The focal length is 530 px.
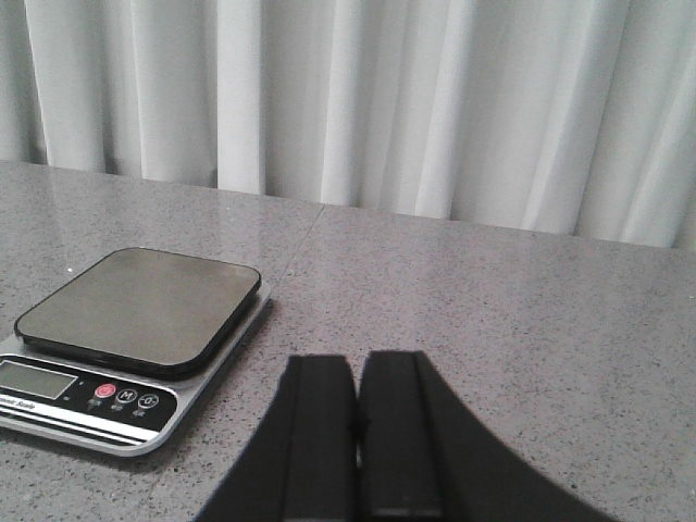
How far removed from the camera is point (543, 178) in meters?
0.686

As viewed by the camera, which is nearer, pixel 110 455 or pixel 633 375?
pixel 110 455

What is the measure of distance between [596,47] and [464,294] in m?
0.333

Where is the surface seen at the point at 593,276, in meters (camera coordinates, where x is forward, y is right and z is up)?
(0.592, 0.273, -0.031)

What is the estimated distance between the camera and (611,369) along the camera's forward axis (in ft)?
1.441

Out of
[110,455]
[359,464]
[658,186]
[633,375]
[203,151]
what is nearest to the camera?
[359,464]

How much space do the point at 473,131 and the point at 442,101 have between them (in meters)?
0.065

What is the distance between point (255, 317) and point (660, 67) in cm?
55.4

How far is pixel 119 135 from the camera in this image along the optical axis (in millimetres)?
779

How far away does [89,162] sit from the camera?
0.775 meters

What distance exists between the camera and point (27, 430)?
309 millimetres

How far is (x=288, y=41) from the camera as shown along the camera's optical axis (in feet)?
2.227

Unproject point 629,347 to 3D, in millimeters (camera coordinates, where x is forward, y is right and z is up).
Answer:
(471, 248, -86)

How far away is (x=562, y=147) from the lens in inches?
26.16

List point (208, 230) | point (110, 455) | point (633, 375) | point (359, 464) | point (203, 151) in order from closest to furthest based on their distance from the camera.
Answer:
point (359, 464), point (110, 455), point (633, 375), point (208, 230), point (203, 151)

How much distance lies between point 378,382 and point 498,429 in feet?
0.989

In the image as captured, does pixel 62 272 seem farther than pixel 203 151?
No

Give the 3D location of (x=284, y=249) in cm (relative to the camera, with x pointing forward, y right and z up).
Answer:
(59.2, -6.7, -0.1)

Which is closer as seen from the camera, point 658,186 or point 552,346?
point 552,346

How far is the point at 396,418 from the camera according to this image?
0.290 feet

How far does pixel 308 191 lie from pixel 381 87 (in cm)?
17.5

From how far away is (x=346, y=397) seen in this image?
9.3 centimetres

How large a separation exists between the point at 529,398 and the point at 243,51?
0.517 meters
